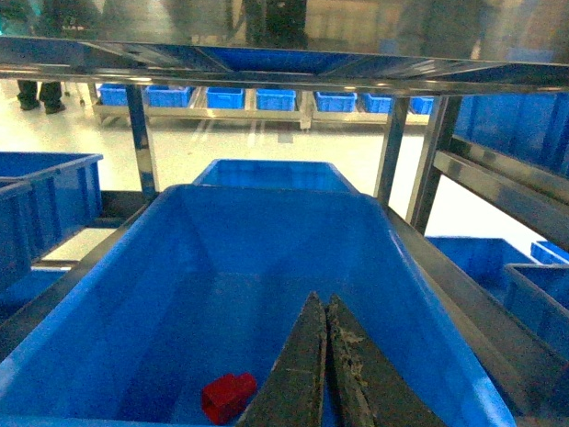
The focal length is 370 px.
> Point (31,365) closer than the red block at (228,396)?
Yes.
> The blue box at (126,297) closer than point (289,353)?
No.
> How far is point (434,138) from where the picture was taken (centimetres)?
94 cm.
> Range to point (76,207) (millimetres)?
889 mm.
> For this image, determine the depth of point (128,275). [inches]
16 in.
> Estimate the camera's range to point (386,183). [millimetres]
1032 mm.
